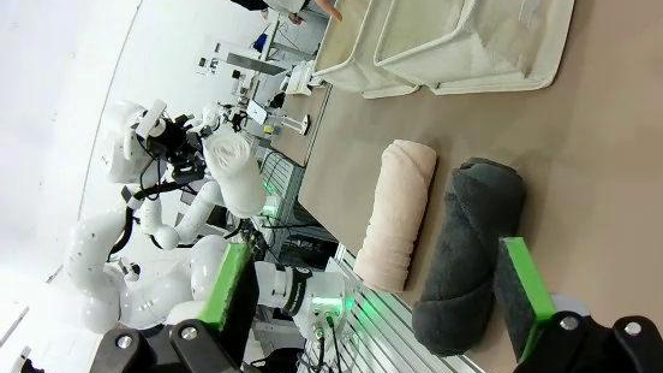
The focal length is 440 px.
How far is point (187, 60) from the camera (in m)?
4.30
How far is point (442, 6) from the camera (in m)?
0.70
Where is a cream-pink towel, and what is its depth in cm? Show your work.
Location: (396, 213)
Opposite edges: (377, 288), (414, 141)
Apparent span = sqrt((414 - 377)^2 + (288 - 141)^2) = 152 px
Physical span: about 21.4 cm
Depth = focal length * physical span / apparent span = 440 * 21.4 / 152 = 61.9 cm
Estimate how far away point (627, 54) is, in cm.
37.6
